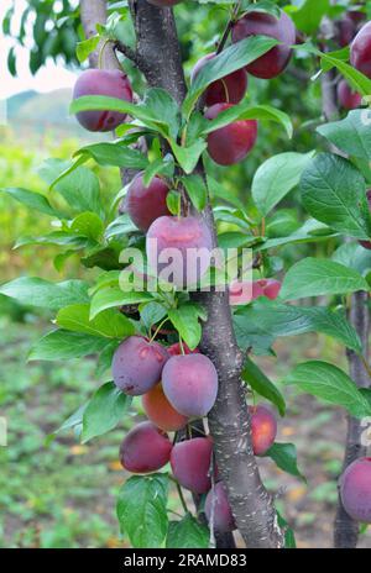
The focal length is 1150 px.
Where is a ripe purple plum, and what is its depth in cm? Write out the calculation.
Position in the image: (179, 250)
Endpoints: (171, 216), (188, 287)
Size in pixels = √((188 - 171)² + (287 - 216)²) = 73 px
Real size ≈ 4.7 cm
Distance from the camera = focal length · real size / size in pixels = 1150 · 4.7 / 73 = 74.0 cm
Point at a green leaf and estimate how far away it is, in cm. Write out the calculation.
Position in the image: (292, 324)
Endpoints: (234, 319), (354, 329)
Size in pixels = √((354 - 234)² + (329 - 319)²) = 120 px
Real size ≈ 8.9 cm
Distance from the camera = focal length · real size / size in pixels = 1150 · 8.9 / 120 = 85.3 cm
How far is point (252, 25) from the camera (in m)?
0.80
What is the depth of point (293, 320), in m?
0.85
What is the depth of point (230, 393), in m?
0.81
